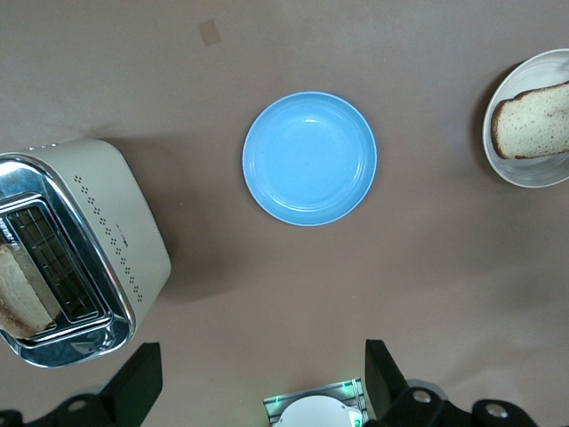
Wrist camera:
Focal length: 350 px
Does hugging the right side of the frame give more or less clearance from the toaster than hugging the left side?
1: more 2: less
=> 1
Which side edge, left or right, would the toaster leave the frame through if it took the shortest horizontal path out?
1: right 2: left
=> 2
